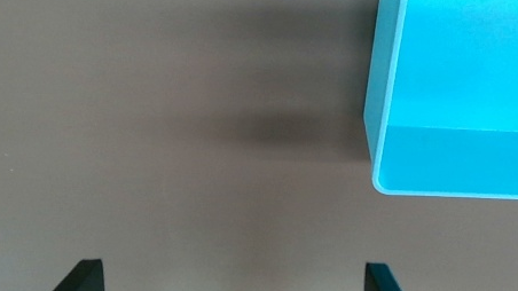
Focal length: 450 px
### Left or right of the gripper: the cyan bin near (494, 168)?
right

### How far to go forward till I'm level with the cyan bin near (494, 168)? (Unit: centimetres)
19

